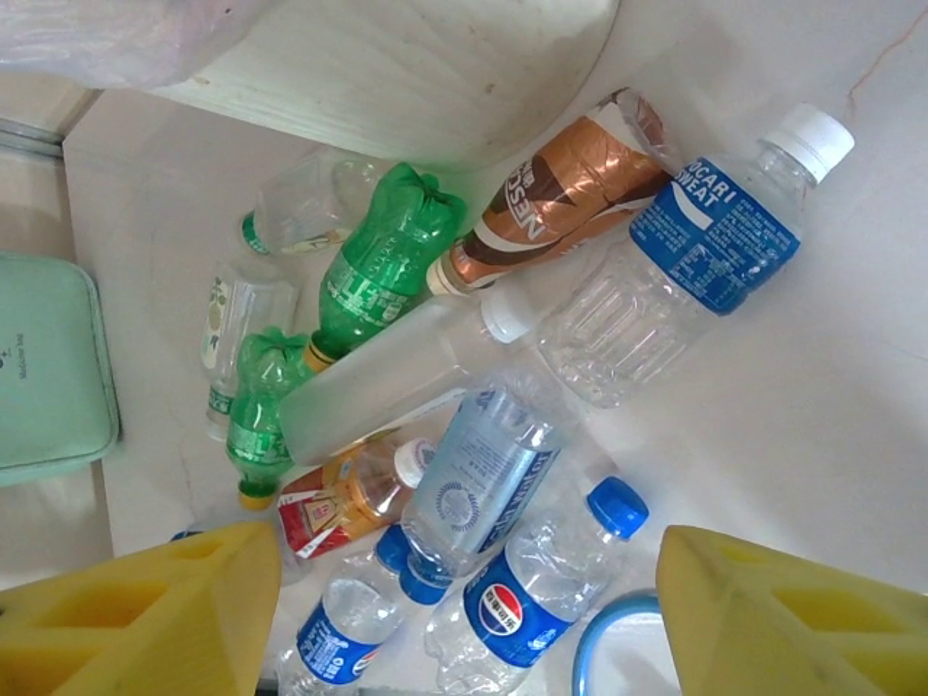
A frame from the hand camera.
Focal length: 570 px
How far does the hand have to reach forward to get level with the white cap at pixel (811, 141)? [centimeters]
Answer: 18.0 cm forward.
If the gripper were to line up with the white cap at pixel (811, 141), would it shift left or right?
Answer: Looks like right.
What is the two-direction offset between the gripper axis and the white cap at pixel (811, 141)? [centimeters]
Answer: Move the gripper 14.2 cm right and 4.4 cm up.
